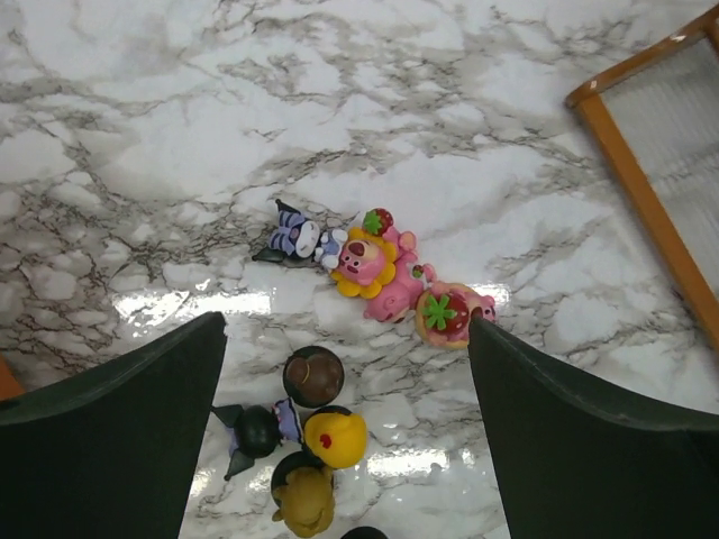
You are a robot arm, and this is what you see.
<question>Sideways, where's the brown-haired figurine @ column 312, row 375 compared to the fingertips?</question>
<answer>Left: 1.0 inches.</answer>
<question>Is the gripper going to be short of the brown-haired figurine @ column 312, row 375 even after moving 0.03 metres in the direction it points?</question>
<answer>Yes.</answer>
